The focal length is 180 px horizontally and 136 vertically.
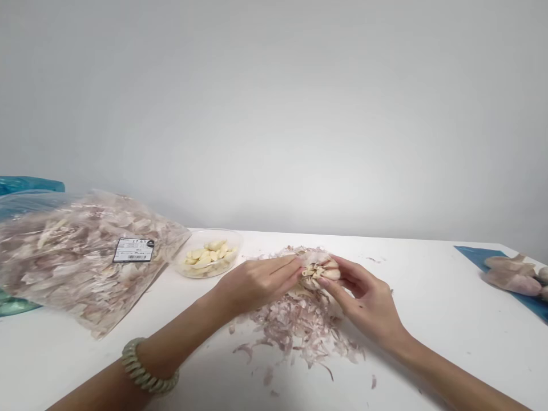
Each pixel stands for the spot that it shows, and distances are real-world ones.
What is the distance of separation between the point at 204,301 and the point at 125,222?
0.216 meters

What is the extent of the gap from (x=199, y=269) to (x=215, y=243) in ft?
0.205

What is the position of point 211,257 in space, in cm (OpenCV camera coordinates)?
(-11.0, 12.3, 33.5)

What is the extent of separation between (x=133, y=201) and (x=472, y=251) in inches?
32.02

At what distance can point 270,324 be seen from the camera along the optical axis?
0.244 meters

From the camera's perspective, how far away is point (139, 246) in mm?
300

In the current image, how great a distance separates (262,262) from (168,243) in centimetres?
23.1

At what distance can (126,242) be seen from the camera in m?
0.290

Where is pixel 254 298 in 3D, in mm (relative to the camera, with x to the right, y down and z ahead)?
(-20, 130, 192)

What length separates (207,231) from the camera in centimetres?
50.3

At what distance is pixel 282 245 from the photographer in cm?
44.5

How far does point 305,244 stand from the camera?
1.484 ft

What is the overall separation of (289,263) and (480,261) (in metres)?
0.509

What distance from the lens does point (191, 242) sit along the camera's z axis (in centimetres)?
44.7

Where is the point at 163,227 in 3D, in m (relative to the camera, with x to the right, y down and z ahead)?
(-0.208, 0.055, 0.360)

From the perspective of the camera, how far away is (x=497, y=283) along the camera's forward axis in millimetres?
307

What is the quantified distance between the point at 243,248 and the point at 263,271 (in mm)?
244

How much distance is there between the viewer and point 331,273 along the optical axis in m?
0.231
